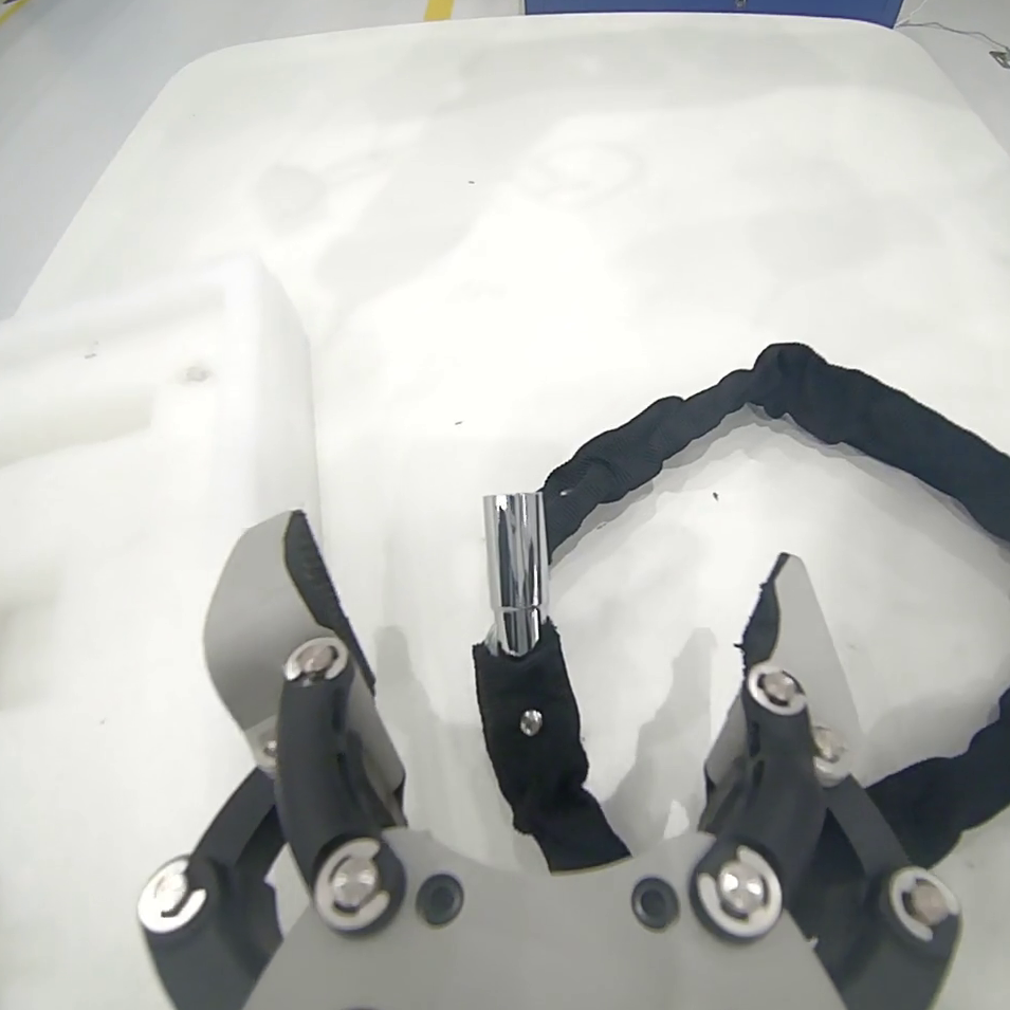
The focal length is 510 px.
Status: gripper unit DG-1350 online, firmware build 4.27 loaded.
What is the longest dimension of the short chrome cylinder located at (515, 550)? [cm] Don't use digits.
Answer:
four centimetres
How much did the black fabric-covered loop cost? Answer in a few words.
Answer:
Can't tell from the photo.
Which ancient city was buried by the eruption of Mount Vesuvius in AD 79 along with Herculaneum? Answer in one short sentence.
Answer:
Pompeii was buried along with Herculaneum.
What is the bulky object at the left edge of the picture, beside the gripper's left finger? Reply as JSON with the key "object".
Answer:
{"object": "white block with recesses"}
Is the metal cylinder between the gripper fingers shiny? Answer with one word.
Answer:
Yes
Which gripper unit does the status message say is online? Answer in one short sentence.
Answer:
The gripper unit online is DG-1350.
